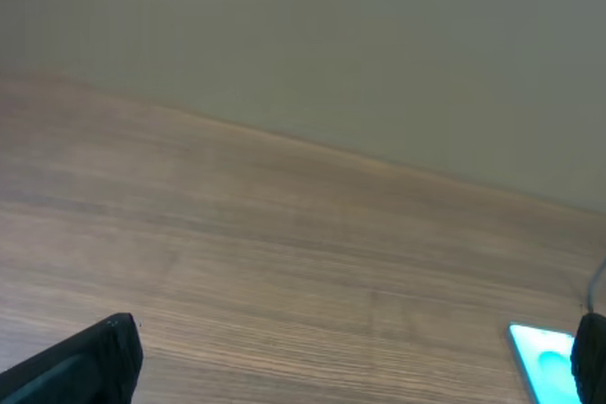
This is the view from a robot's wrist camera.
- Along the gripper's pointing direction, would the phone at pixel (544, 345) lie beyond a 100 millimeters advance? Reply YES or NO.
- YES
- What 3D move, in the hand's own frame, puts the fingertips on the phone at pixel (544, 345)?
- 15.9 centimeters right / 23.0 centimeters down / 21.5 centimeters forward
